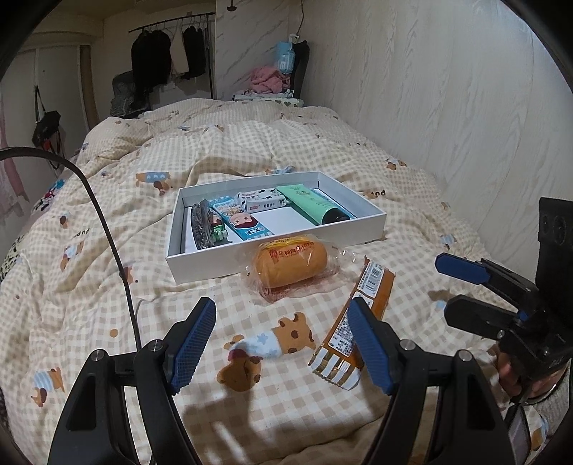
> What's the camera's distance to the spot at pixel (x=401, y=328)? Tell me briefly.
About 0.166 metres.
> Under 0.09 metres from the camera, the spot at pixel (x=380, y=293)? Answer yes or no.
No.
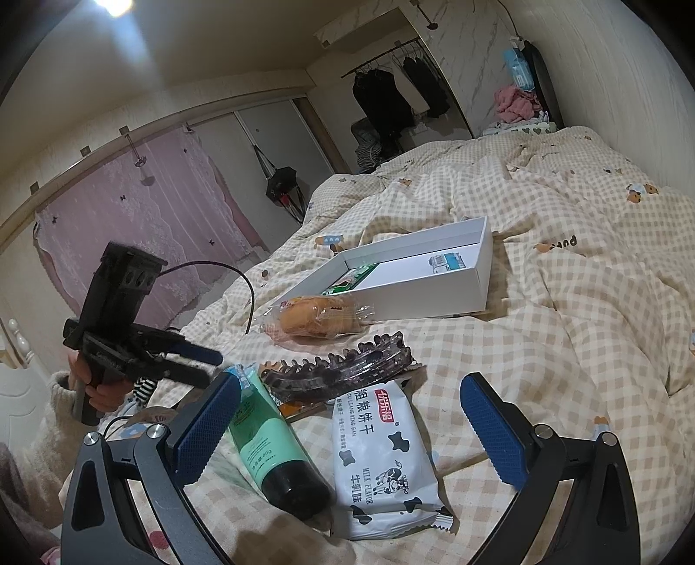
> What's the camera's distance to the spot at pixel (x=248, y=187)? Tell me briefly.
About 1.907 metres.
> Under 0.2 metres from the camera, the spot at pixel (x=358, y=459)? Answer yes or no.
Yes.
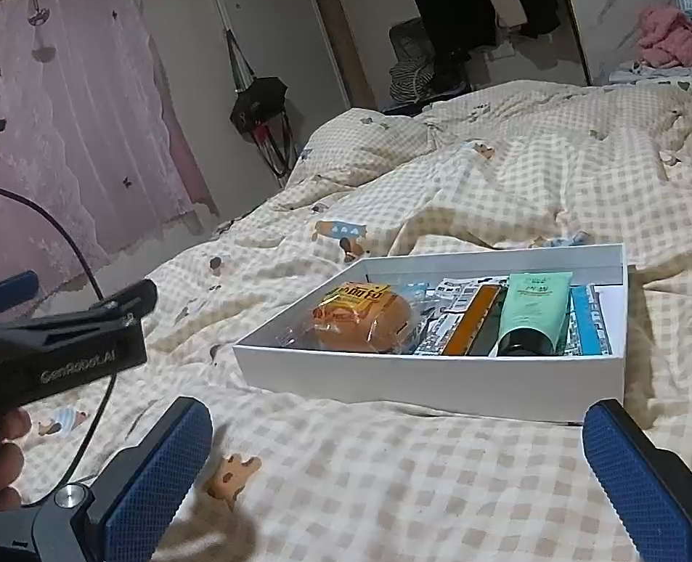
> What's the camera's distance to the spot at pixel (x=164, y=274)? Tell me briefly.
About 0.685 metres.
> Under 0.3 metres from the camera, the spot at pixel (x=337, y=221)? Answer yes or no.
No.
